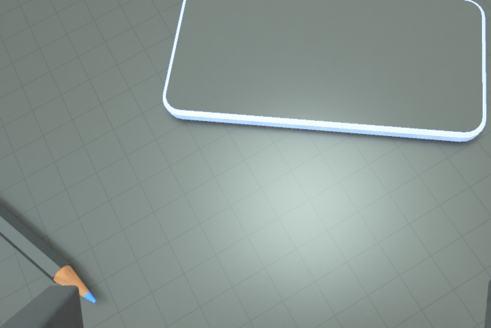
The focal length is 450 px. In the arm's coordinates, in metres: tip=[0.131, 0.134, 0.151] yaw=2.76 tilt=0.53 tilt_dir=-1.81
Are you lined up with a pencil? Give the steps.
Pencil: at (39, 253)
Where the gripper would land: (301, 311)
Gap right in the image ~ -0.116 m
Gap up in the image ~ 0.026 m
Image right, in the arm's axes = (cos(yaw), sin(yaw)) = (cos(2.76), sin(2.76)) = (-0.928, 0.372)
Image up, in the arm's axes = (-sin(yaw), cos(yaw)) = (-0.372, -0.928)
Move = gap right * image right + gap up * image up = -0.116 * (-0.928, 0.372) + 0.026 * (-0.372, -0.928) = (0.098, -0.067) m
New position = tip + move = (0.131, 0.134) + (0.098, -0.067) = (0.229, 0.067) m
Distance to move = sqrt(0.098**2 + (-0.067)**2) = 0.119 m
Lined up (within 0.02 m)? 0.119 >= 0.02, so no
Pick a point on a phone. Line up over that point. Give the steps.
Phone: at (333, 65)
Where the gripper would land: (301, 311)
Gap right in the image ~ 0.018 m
Gap up in the image ~ 0.113 m
Image right, in the arm's axes = (cos(yaw), sin(yaw)) = (cos(2.76), sin(2.76)) = (-0.928, 0.372)
Image up, in the arm's axes = (-sin(yaw), cos(yaw)) = (-0.372, -0.928)
Move = gap right * image right + gap up * image up = 0.018 * (-0.928, 0.372) + 0.113 * (-0.372, -0.928) = (-0.059, -0.098) m
New position = tip + move = (0.131, 0.134) + (-0.059, -0.098) = (0.072, 0.036) m
Distance to move = sqrt((-0.059)**2 + (-0.098)**2) = 0.114 m
Lined up before moving (within 0.02 m)? 0.114 >= 0.02, so no
